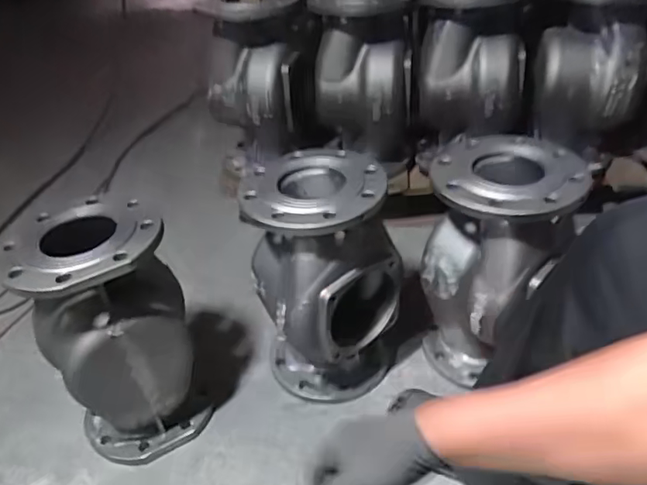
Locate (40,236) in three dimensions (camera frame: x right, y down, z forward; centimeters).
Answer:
(-38.5, -0.8, 74.7)

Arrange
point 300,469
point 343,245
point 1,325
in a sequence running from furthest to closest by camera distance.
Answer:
point 1,325 > point 300,469 > point 343,245

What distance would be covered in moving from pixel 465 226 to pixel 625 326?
1.328ft

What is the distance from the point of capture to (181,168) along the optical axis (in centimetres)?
194.5

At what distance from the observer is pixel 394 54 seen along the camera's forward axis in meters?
1.12

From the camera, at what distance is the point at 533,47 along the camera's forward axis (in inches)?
45.14

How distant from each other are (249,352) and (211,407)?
142mm

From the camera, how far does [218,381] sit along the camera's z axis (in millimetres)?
974

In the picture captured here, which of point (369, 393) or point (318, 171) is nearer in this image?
point (318, 171)

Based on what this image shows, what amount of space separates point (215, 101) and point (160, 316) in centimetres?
62.6

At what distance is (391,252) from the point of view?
0.85m

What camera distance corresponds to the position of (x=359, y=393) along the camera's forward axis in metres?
0.93

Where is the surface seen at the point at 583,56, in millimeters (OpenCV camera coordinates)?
(542, -387, 1147)

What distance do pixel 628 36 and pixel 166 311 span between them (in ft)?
3.17

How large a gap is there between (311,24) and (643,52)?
25.54 inches

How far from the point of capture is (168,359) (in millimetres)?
803

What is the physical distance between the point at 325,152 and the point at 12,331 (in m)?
0.76

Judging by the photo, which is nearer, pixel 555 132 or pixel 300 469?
pixel 300 469

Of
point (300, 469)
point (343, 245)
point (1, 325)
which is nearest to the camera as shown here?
point (343, 245)

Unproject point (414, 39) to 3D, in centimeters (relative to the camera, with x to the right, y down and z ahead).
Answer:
(18.5, -41.1, 111.3)

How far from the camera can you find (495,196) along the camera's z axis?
732 mm

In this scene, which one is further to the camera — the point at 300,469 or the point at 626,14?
the point at 626,14

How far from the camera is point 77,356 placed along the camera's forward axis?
2.397 feet
